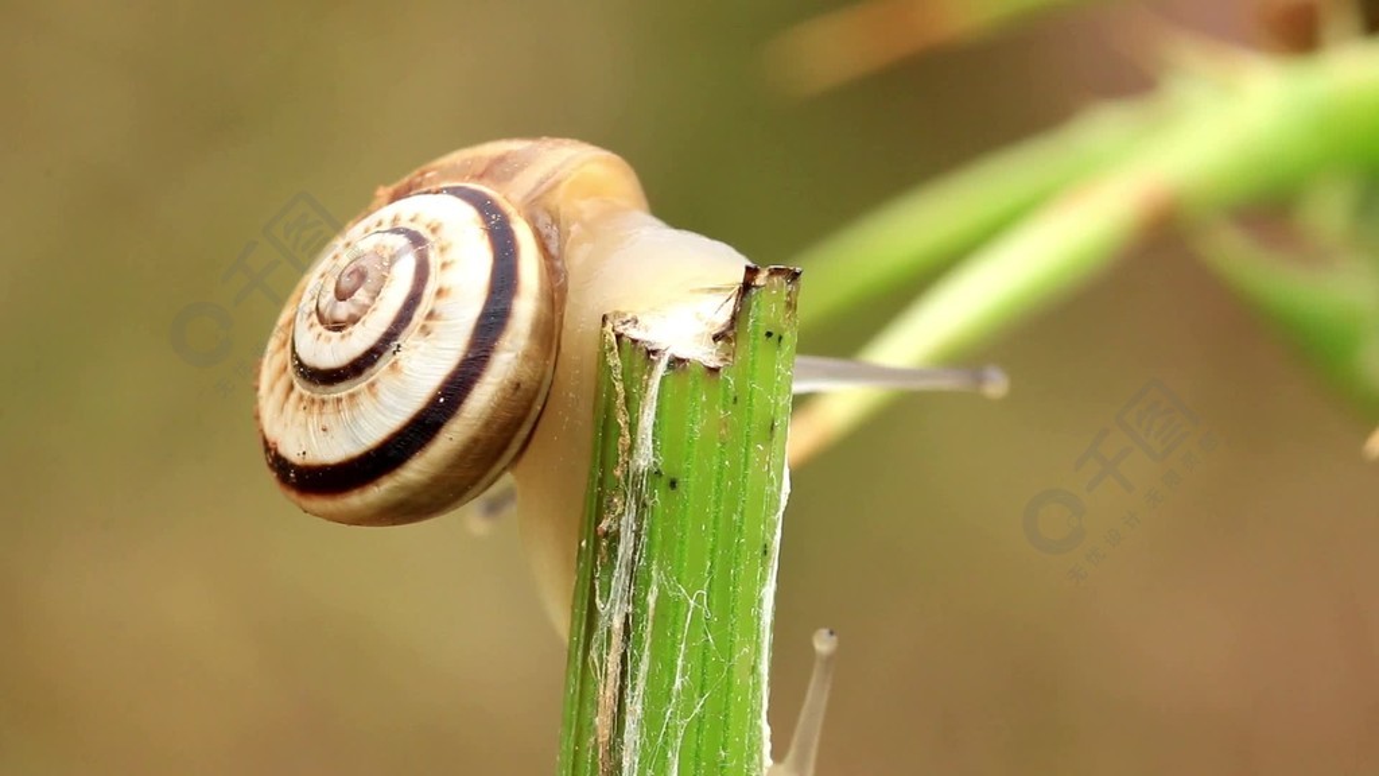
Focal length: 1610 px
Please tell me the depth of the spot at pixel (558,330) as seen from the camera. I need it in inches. ~2.1 in
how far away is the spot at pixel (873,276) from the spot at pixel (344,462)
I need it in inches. ~0.8 in
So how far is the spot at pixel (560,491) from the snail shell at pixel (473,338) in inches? ~0.2 in
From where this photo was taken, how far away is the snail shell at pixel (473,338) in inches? ~2.0 in
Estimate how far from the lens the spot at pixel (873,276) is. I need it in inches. ~2.4 in
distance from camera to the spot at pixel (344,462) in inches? ~2.0 in
